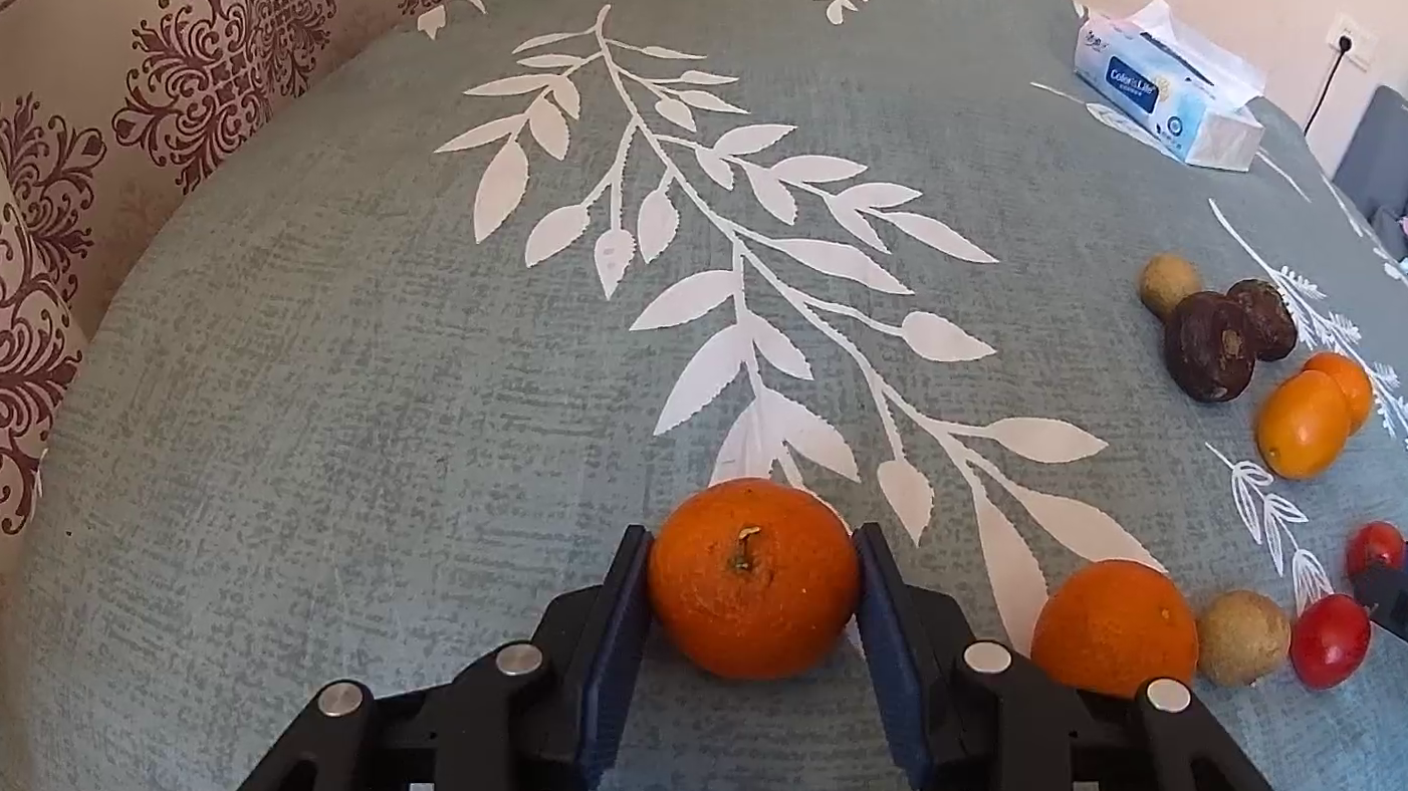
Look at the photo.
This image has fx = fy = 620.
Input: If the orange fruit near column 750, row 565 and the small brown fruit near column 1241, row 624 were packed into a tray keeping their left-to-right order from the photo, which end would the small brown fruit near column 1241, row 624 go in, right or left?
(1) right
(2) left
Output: 1
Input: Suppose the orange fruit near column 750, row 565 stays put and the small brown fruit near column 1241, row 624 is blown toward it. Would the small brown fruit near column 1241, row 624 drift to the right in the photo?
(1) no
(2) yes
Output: 1
